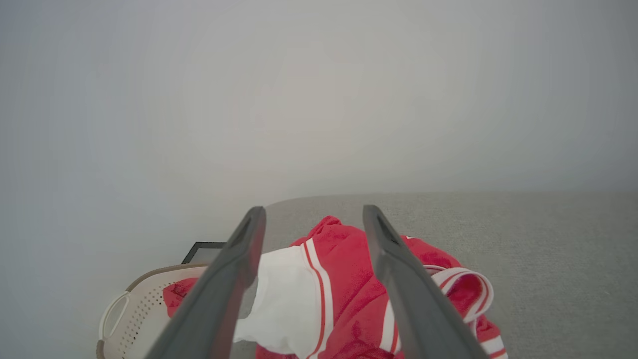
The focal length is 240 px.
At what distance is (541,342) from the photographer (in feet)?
0.725

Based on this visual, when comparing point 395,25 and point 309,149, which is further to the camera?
point 309,149

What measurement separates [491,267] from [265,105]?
0.497 metres

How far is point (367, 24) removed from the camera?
427mm

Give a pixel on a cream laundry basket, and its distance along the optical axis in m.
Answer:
[124, 324], 0.573 m

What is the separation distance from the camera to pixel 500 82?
0.451 m

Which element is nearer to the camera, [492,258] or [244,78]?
[492,258]

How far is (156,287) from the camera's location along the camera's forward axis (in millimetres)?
636

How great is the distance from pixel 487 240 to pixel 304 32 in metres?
0.457

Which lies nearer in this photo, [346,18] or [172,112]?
[346,18]

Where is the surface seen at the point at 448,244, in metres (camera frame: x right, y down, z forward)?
(0.178, 0.073, 0.334)

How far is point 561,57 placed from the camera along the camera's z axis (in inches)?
16.28

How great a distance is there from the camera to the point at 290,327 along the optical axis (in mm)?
225

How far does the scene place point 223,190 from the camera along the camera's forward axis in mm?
696

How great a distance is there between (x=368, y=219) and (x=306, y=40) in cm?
46.2

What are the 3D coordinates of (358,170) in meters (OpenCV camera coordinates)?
(0.097, -0.050, 0.598)

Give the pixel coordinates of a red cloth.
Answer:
(178, 298)

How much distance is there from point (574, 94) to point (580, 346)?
472mm

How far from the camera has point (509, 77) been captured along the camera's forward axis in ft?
1.458
